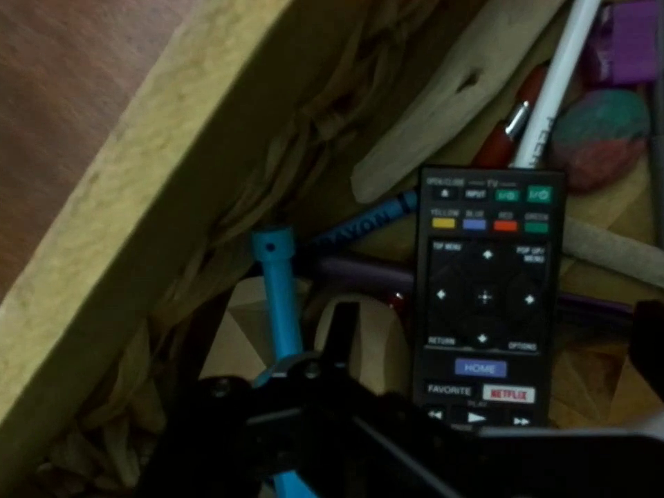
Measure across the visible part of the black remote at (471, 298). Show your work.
Physical size ≈ 4.5 cm
Opposite edges: (416, 297), (554, 301)
Apparent size = √((554 − 416)² + (301 − 297)²) = 138 px
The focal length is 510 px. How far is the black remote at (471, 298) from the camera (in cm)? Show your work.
Depth = focal length × physical size ÷ apparent size = 510 × 4.5 ÷ 138 = 16.6 cm
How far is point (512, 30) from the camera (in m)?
0.169
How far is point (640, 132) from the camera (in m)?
0.175
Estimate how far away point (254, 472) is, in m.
0.112
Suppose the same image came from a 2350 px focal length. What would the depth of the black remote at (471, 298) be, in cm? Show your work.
Depth = focal length × physical size ÷ apparent size = 2350 × 4.5 ÷ 138 = 76.6 cm
